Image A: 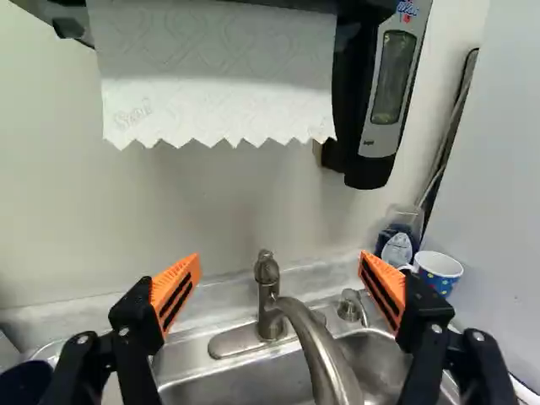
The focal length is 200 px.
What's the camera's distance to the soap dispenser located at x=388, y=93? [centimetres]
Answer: 31.0
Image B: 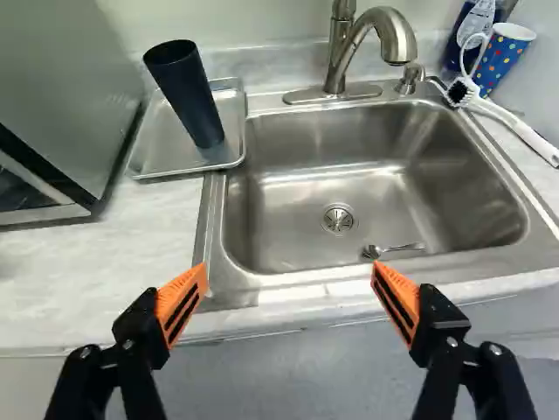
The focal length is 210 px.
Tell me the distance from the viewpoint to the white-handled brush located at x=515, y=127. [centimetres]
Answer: 45.0
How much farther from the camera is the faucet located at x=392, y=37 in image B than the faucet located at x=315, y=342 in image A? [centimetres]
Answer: 6.6
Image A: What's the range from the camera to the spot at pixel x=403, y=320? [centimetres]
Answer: 11.6
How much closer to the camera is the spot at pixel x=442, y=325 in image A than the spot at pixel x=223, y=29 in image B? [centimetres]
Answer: 38.6
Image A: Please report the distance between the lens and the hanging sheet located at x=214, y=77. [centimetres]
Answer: 17.5
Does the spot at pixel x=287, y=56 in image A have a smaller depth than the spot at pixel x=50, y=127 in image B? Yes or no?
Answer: yes
